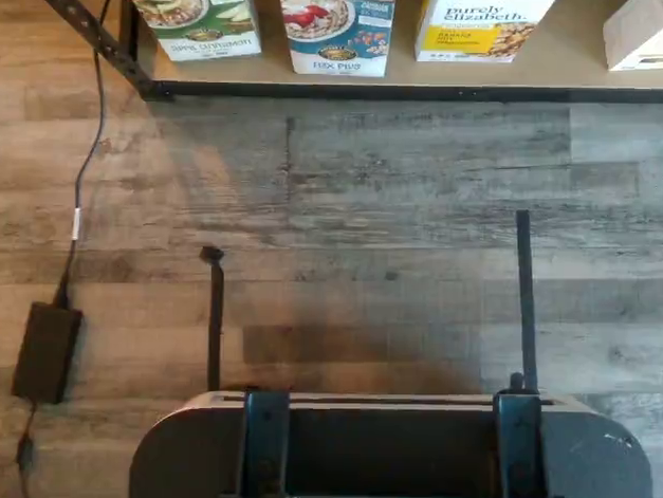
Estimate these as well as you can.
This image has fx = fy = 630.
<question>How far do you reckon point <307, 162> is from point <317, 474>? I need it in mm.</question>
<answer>492 mm</answer>
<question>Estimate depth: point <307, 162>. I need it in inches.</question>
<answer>37.9 in</answer>
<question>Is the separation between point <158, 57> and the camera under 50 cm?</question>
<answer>Nope</answer>
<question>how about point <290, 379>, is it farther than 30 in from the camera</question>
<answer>Yep</answer>
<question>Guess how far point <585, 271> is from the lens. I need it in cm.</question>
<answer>93.5 cm</answer>
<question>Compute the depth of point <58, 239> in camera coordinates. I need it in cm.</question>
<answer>97.2 cm</answer>
